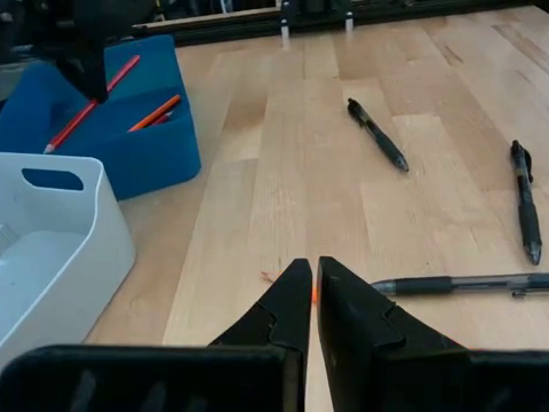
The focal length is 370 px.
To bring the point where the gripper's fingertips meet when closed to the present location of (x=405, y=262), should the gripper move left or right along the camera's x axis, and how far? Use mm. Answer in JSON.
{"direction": "right", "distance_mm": 80}

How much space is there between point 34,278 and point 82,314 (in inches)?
3.28

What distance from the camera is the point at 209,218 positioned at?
0.318 m

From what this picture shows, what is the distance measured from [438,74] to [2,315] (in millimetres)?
505

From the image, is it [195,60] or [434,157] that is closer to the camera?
[434,157]

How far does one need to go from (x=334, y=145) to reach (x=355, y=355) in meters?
0.320

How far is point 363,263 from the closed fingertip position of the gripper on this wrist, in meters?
0.161

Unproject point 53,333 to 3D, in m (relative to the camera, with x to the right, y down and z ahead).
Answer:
(-0.130, 0.075, 0.216)

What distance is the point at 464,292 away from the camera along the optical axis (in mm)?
233

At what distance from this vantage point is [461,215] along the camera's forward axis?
0.923 ft

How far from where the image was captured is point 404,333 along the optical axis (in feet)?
0.203

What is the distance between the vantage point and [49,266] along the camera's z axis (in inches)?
11.76

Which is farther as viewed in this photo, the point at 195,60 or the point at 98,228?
the point at 195,60

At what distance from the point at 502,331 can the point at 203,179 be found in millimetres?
271

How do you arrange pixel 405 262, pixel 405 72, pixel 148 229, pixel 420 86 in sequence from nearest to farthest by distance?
pixel 405 262 < pixel 148 229 < pixel 420 86 < pixel 405 72

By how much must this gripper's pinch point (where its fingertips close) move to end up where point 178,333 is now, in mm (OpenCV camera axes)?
(-74, 62, 130)

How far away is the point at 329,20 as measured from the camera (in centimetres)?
61.2

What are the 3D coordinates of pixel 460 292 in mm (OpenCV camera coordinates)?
(119, 55, 233)

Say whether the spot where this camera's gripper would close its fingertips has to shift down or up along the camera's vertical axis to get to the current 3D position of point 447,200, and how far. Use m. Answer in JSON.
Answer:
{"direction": "up", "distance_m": 0.024}

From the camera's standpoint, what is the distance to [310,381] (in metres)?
0.205

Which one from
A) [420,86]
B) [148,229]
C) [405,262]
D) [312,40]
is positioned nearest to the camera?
[405,262]

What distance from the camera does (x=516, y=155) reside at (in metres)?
0.313

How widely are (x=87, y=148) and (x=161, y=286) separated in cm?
13.5

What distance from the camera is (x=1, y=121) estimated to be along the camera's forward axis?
1.194 ft

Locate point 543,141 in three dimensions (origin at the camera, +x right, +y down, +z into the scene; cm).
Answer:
(24.7, -5.9, 33.3)

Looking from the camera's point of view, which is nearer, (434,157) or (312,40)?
(434,157)

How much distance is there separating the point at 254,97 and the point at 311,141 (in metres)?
0.132
